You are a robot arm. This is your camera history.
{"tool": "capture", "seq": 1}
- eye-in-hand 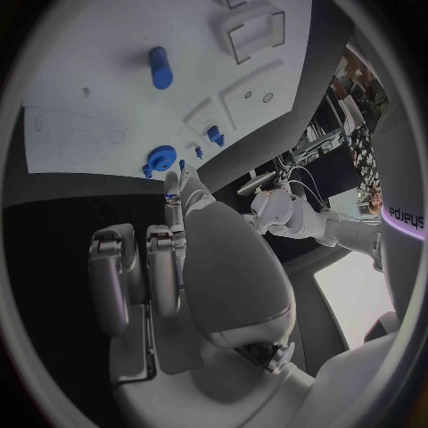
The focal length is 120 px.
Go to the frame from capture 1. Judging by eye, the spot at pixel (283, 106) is 21 cm from the camera.
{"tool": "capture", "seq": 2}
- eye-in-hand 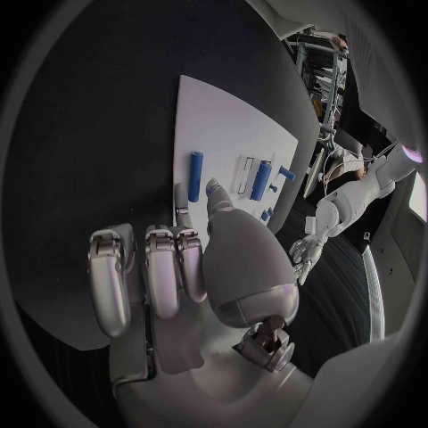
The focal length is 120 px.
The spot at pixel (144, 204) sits 13 cm from the camera.
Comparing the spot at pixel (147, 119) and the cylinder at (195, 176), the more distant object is the cylinder at (195, 176).
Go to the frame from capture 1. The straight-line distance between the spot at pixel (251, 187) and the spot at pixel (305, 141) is 112 cm.
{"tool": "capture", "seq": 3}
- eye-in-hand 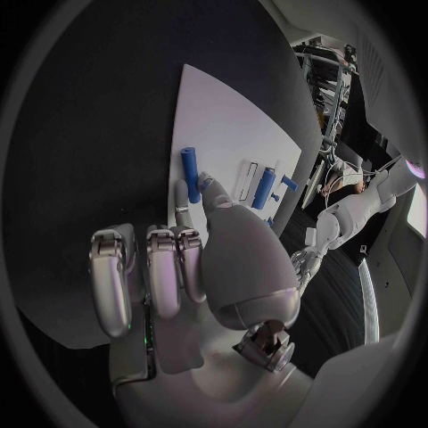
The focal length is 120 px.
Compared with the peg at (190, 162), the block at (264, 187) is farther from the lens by 8 cm.
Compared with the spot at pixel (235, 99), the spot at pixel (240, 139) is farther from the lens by 3 cm.
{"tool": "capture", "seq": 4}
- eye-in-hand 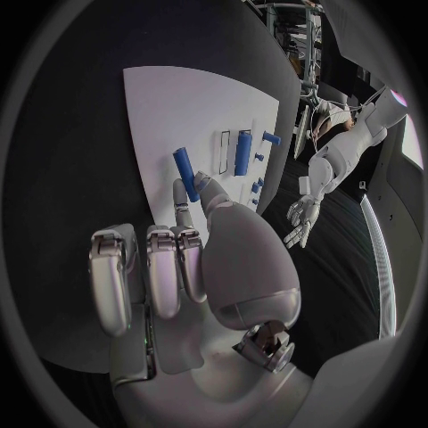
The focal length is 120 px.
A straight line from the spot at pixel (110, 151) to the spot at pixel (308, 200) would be 50 cm long.
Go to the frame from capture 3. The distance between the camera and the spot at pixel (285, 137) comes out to 21 cm.
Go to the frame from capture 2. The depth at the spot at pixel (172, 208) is 16 cm.
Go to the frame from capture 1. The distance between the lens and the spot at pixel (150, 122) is 14 cm.
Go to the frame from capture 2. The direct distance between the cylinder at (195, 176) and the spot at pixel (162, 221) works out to 7 cm.
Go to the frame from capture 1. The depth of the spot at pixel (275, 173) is 165 cm.
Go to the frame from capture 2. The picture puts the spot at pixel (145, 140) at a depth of 10 cm.
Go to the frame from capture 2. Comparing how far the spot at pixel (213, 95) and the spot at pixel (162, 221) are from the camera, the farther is the spot at pixel (162, 221).
